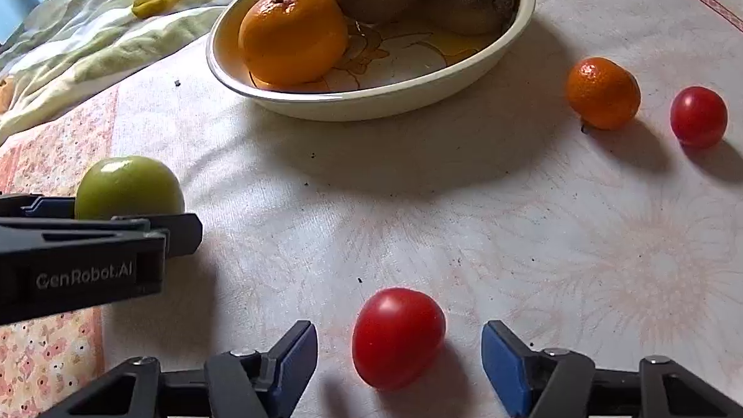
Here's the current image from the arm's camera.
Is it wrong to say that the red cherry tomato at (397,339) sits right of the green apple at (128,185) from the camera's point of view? no
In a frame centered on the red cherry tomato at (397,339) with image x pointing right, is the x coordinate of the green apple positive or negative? negative
